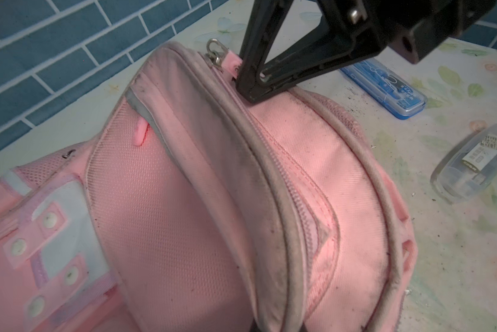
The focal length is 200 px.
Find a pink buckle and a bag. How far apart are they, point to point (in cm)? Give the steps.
Pink buckle: at (65, 284), depth ≈ 17.2 cm
Bag: at (157, 226), depth ≈ 15.4 cm
Offset across the image ≈ 10.2 cm
Depth offset = 17.2 - 15.4 = 1.8 cm
Distance = sqrt(offset across the image^2 + depth offset^2) = sqrt(10.2^2 + 1.8^2) = 10.4 cm
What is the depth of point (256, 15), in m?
0.090
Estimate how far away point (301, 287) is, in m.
0.072
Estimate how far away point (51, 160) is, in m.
0.216
